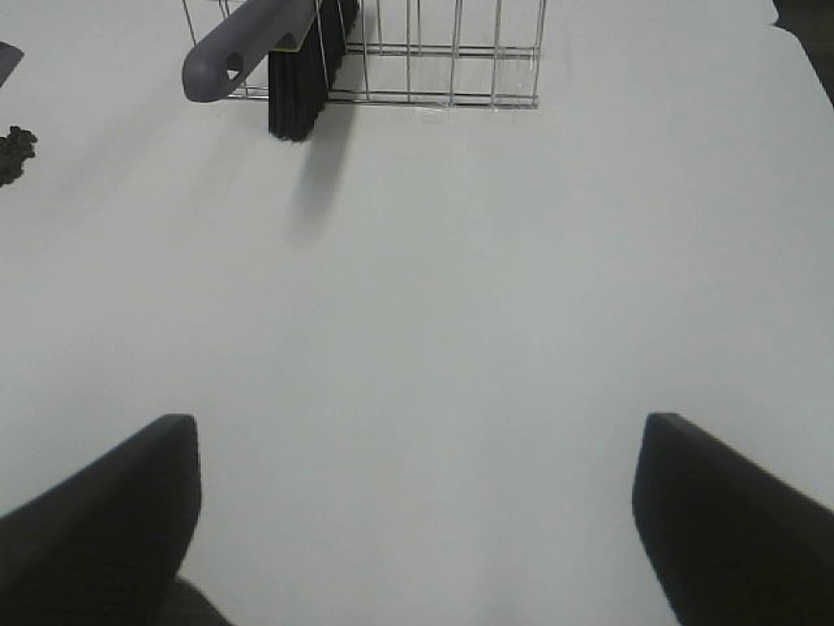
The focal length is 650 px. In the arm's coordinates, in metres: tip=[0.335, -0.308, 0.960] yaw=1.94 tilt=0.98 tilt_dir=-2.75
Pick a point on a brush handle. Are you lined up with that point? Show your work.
Brush handle: pixel (224, 58)
Where the gripper would land if lowered straight down: below the picture
Error right in the picture ≈ -0.109 m
Error up in the picture ≈ 0.286 m
Picture right, in the arm's axes = (cos(yaw), sin(yaw)) = (cos(1.94), sin(1.94)) = (-0.361, 0.933)
Picture up, in the arm's axes = (-sin(yaw), cos(yaw)) = (-0.933, -0.361)
Move = error right * picture right + error up * picture up = -0.109 * (-0.361, 0.933) + 0.286 * (-0.933, -0.361) = (-0.227, -0.205) m
Goal = tip + move = (0.335, -0.308) + (-0.227, -0.205) = (0.108, -0.513) m
Length of the move = sqrt((-0.227)^2 + (-0.205)^2) = 0.306 m
Lined up (within 0.02 m)? 0.306 >= 0.02, so no
